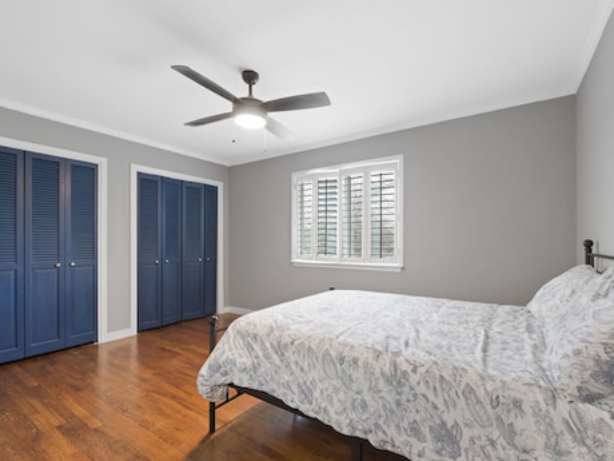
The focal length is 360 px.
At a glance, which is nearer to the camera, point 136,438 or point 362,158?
point 136,438

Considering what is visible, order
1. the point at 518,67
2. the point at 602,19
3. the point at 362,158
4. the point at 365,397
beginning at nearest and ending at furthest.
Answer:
the point at 365,397, the point at 602,19, the point at 518,67, the point at 362,158

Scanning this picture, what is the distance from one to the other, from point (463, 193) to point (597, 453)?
267 cm

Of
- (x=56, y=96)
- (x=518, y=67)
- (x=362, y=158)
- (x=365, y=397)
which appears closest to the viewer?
(x=365, y=397)

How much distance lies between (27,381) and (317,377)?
2.74 metres

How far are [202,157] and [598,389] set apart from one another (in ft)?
16.5

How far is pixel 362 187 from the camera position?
4264 mm

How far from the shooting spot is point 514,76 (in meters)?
2.81

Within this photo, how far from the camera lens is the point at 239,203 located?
5.56 m

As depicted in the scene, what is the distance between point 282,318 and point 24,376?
259 centimetres

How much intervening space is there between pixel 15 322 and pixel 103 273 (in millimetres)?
886

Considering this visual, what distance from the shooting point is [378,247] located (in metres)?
4.13

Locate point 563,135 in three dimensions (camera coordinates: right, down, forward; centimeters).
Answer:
(223, -82, 301)

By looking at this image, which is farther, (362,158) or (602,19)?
(362,158)

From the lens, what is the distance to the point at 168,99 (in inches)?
133

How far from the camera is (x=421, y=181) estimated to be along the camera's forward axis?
12.4ft

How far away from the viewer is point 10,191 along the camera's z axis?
3.53 meters

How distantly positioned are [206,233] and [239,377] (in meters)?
3.51

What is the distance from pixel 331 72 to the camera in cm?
284

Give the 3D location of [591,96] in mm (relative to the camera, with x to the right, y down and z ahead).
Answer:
(2011, -937, 2448)

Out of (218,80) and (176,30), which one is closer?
(176,30)

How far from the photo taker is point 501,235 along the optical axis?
3289 millimetres

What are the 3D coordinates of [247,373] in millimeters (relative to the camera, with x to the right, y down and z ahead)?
(-343, 842, 2104)
